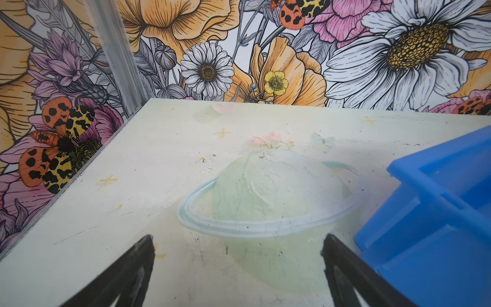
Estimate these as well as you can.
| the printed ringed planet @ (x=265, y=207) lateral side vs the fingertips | Right |
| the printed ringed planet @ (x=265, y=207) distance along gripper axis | 4.2 inches |
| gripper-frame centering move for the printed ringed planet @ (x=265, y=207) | 1.4 inches right and 3.1 inches down |
